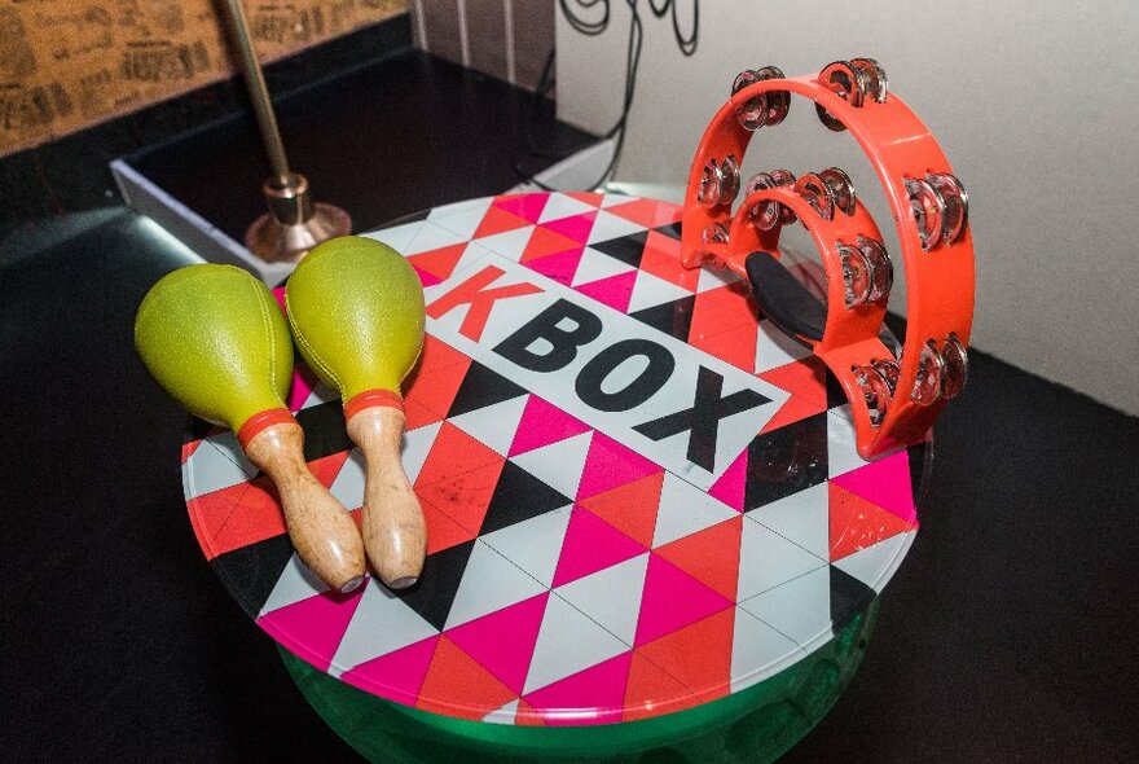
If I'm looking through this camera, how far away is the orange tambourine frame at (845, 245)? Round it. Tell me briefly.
From the lens, the orange tambourine frame at (845, 245) is about 26 in away.

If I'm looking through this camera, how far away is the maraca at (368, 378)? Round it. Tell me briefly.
From the lens, the maraca at (368, 378) is about 26 in away.

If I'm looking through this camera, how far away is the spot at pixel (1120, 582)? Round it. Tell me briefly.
From the lens, the spot at pixel (1120, 582) is about 34 in away.

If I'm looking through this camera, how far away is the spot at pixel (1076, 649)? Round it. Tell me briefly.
From the lens, the spot at pixel (1076, 649) is about 33 in away.

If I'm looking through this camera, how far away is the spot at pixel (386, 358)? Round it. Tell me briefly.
From the lens, the spot at pixel (386, 358) is about 26 in away.

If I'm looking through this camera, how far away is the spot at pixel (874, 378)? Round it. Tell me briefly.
From the lens, the spot at pixel (874, 378) is about 26 in away.

